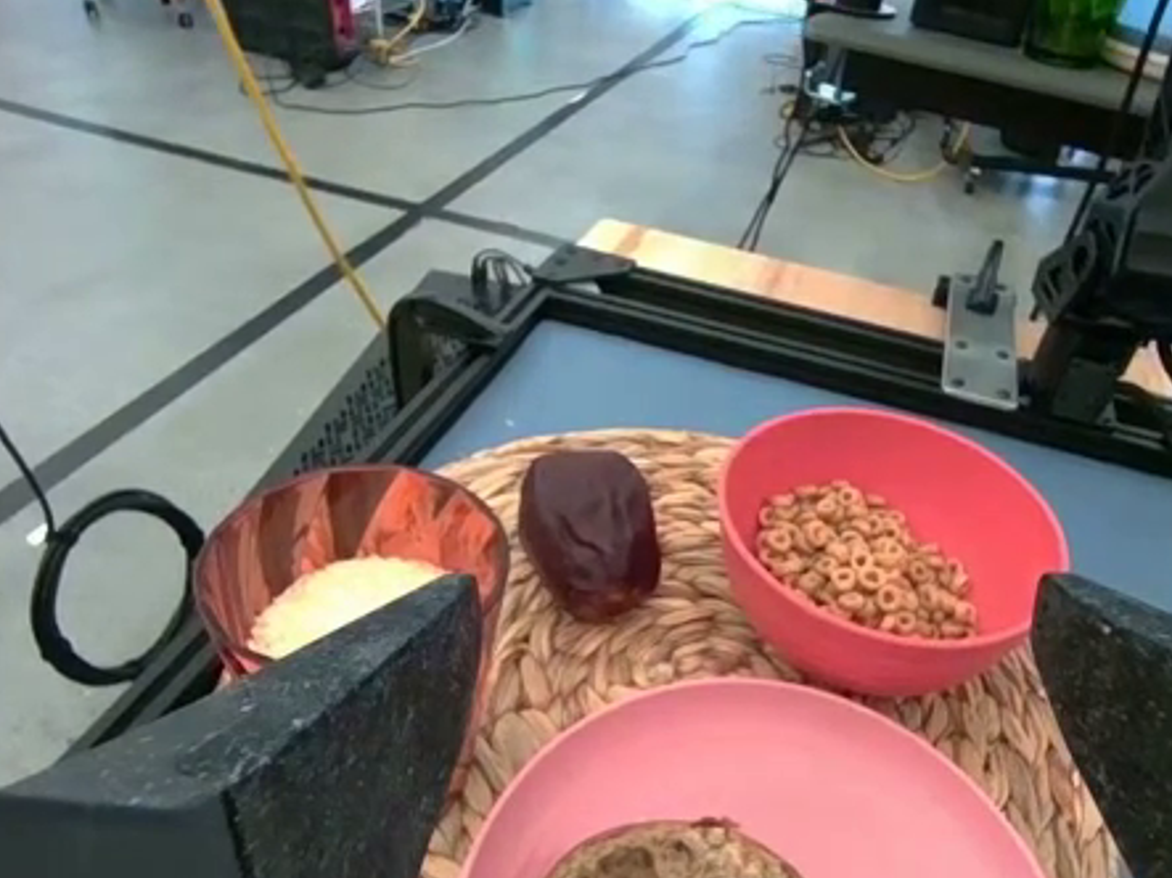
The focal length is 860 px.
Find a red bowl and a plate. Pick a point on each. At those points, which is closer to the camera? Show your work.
Red bowl: pixel (966, 498), depth ≈ 41.0 cm
Plate: pixel (763, 755), depth ≈ 33.5 cm
Comparison: 33.5 < 41.0
Closer: plate
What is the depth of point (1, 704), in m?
1.23
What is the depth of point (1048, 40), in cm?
78.0
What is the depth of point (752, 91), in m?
3.91
